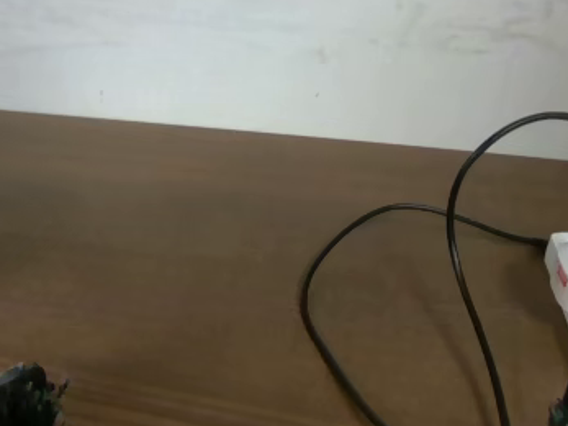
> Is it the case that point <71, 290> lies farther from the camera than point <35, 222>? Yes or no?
no
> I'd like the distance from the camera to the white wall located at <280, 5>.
22 in from the camera.
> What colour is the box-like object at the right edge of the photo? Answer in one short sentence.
It is white with a bit of red on it.
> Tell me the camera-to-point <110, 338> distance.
14 in or so.
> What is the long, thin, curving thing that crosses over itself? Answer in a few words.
A cable or cord
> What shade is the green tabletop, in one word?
Brown
